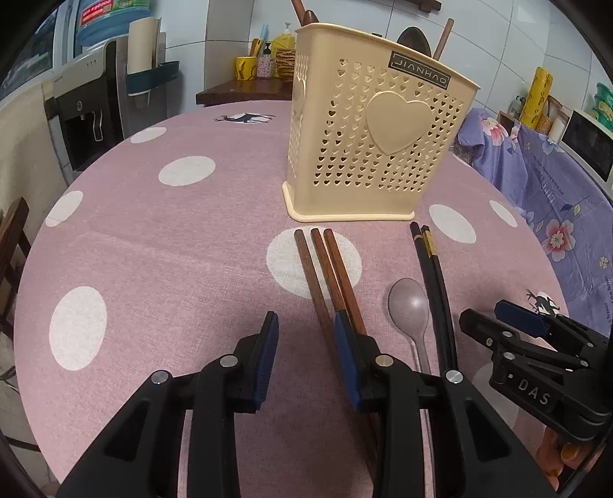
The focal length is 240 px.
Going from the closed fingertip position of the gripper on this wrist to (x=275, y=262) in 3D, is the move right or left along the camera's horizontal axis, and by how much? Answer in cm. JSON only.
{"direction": "left", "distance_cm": 2.2}

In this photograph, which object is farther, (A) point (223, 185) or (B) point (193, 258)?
(A) point (223, 185)

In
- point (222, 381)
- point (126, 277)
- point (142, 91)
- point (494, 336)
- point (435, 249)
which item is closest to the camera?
point (222, 381)

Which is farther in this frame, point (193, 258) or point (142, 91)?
point (142, 91)

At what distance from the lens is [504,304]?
147 mm

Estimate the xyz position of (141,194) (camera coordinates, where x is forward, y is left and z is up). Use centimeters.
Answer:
(19.5, 17.3, 6.5)

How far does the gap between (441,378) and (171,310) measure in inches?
5.82

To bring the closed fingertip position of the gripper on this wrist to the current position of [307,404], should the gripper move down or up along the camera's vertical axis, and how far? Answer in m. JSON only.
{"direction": "down", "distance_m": 0.044}

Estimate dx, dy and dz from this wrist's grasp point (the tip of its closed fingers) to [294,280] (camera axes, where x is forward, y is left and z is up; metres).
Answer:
(0.028, 0.008, 0.019)

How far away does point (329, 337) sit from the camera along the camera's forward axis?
0.441ft

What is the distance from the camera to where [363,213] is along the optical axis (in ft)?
0.679

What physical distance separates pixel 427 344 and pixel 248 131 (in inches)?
14.02

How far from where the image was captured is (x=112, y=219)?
0.553 ft

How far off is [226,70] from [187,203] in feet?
2.653

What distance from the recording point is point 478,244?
22.2 cm

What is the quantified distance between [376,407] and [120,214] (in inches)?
9.84

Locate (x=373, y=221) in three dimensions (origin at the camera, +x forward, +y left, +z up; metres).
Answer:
(0.211, -0.062, 0.032)

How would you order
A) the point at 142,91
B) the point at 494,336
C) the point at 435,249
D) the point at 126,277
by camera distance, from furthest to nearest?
the point at 142,91 > the point at 435,249 > the point at 126,277 > the point at 494,336

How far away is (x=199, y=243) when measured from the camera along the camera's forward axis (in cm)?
16.7

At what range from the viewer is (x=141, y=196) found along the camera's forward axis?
194mm

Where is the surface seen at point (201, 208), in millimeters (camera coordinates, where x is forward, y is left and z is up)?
(192, 94, 43)

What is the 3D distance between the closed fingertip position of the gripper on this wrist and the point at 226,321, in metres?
0.048

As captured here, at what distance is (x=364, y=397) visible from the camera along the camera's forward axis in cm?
6.1

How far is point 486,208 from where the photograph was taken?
0.291 meters

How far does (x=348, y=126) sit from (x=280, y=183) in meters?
0.110

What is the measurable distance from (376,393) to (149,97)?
777 millimetres

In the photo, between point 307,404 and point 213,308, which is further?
point 213,308
